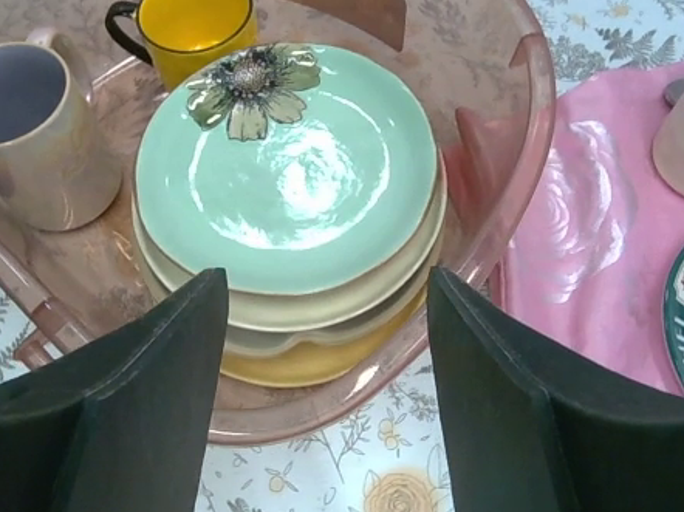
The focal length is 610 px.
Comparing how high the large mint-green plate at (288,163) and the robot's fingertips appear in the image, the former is higher.
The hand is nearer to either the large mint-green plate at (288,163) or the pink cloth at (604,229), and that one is the large mint-green plate.
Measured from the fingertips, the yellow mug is 375 millimeters away.
